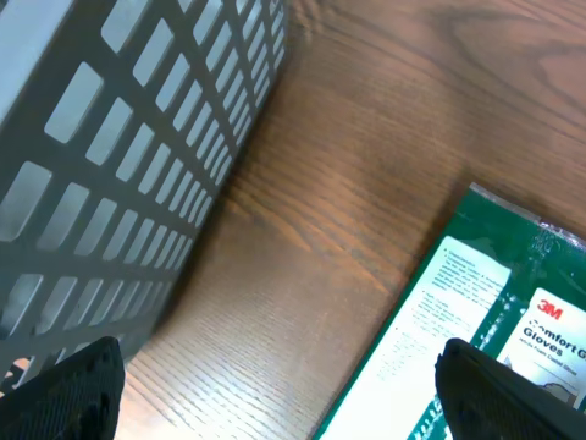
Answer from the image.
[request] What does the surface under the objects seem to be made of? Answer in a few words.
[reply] Brown wood or wood-look material
[request] Next, the distance between the spot at (1,246) and the package seen at (518,319). Round it. Use a full sentence.
[reply] The straight-line distance between the spot at (1,246) and the package seen at (518,319) is 0.30 meters.
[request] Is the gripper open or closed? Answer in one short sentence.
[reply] The gripper is open.
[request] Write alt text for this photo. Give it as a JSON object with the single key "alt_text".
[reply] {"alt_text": "A grey slotted basket and a dark green 3M packet on a brown wood-grain tabletop, with two black gripper tips at the bottom of the view."}
